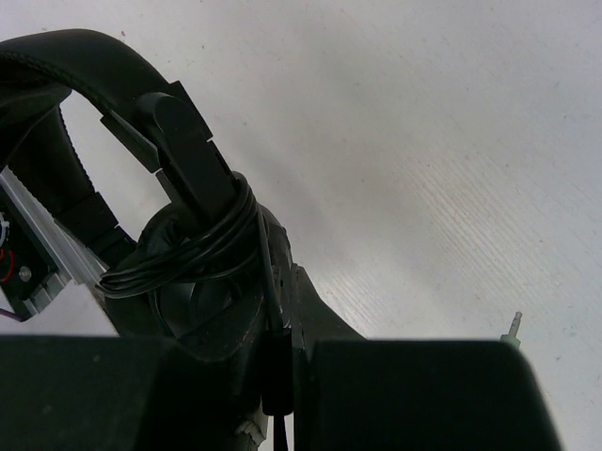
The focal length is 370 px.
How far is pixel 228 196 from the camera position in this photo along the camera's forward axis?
0.14m

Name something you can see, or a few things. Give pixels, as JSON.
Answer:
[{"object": "cable", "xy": [182, 258]}]

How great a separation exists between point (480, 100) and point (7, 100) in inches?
12.50

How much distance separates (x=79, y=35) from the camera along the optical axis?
0.418 ft

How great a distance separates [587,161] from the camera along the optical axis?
0.936 feet

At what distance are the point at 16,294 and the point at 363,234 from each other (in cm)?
45.3

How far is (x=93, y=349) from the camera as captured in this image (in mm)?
33

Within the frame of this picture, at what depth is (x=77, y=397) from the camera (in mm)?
31

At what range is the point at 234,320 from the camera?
88mm

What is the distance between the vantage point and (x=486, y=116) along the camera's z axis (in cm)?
30.5

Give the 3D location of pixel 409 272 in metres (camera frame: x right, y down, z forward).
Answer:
(0.097, 0.038, 0.331)

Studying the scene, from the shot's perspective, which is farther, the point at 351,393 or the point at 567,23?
the point at 567,23

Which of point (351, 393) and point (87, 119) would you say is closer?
point (351, 393)

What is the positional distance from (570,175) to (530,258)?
0.07m

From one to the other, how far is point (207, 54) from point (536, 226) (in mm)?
350

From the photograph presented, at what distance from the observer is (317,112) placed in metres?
0.35

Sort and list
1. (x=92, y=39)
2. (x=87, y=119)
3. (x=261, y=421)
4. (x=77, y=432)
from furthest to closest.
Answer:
1. (x=87, y=119)
2. (x=92, y=39)
3. (x=261, y=421)
4. (x=77, y=432)

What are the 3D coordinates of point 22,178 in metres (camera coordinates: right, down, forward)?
(-0.153, -0.029, 0.199)
